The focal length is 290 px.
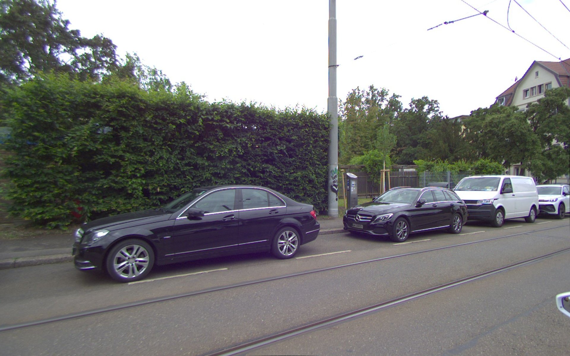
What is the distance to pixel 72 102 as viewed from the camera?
7.32 metres

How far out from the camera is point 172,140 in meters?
8.85

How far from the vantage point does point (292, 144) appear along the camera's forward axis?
10.8 meters

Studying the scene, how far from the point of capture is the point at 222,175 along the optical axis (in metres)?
9.39

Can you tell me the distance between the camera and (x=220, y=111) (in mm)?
9120

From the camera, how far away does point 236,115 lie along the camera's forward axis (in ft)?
31.9

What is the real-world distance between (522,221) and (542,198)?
379 cm

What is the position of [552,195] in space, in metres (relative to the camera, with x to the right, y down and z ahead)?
(12.70, 0.70, 14.01)

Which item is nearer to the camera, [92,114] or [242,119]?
[92,114]

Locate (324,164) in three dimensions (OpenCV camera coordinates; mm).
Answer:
(1556, -647, 12373)

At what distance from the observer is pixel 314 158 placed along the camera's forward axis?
11166 millimetres

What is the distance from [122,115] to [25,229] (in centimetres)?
343

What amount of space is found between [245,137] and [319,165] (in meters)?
3.10

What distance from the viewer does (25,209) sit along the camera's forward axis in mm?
6848

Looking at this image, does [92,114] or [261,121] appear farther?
[261,121]

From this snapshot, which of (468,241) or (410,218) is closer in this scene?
(468,241)

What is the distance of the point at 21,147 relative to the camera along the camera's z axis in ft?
23.1

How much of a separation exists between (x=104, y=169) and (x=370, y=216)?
7.78m

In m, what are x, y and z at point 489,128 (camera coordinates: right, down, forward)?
(18.15, -4.41, 26.15)

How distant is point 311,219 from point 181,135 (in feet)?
15.6

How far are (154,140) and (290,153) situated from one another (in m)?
4.58

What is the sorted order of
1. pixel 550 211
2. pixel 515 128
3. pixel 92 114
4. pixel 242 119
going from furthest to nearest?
pixel 515 128 > pixel 550 211 > pixel 242 119 > pixel 92 114

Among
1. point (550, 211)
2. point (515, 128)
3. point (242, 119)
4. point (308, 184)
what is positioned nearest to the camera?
point (242, 119)
